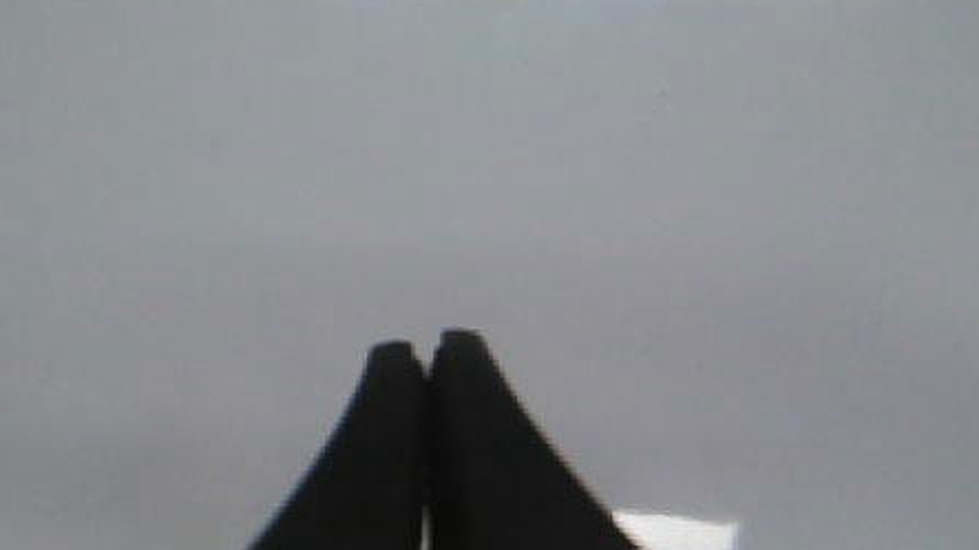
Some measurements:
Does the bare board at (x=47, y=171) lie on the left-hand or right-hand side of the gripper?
left
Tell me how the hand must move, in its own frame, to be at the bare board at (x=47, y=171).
Left 5.0 in / down 2.9 in / forward 9.6 in.
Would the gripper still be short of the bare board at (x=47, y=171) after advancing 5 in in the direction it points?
Yep.
